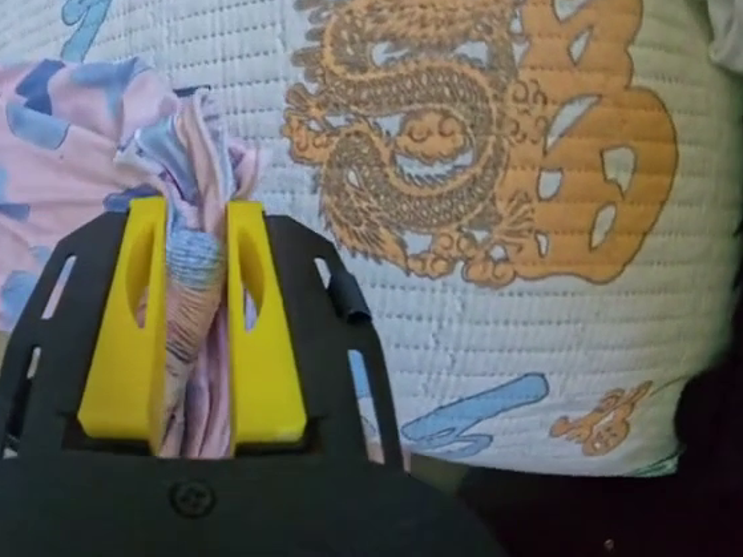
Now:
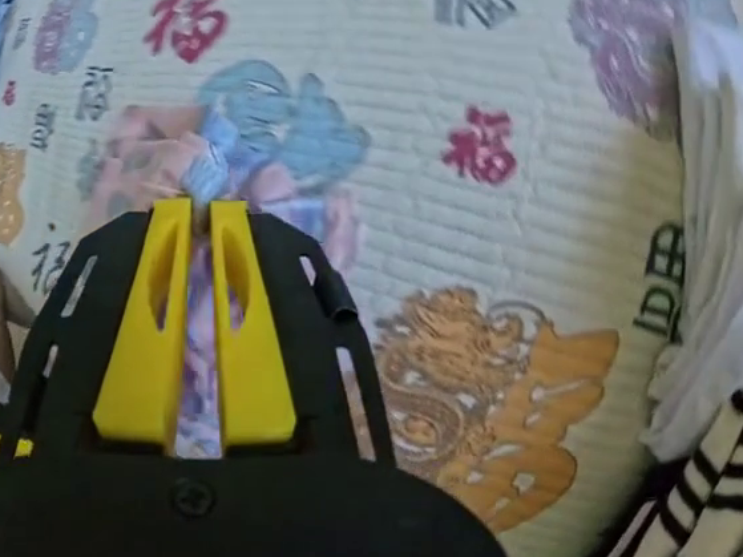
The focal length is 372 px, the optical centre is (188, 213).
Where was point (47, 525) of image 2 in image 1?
on the gripper
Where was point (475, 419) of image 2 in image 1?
[503, 75]
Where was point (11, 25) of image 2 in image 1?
out of view
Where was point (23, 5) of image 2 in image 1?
out of view
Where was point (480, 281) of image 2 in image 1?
out of view
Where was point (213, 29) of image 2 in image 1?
out of view
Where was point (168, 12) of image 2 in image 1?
out of view
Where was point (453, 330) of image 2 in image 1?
out of view
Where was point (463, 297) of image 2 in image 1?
out of view
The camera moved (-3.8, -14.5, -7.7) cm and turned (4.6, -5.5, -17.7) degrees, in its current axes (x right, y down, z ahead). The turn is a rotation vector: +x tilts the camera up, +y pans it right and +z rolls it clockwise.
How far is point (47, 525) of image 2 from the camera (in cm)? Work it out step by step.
In image 1: it moves with the camera, so can't triangulate
Depth ~ 4.0 cm
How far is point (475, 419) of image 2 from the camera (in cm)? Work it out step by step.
In image 1: (503, 75)
Lens distortion: too large to triangulate
Depth ~ 18.6 cm
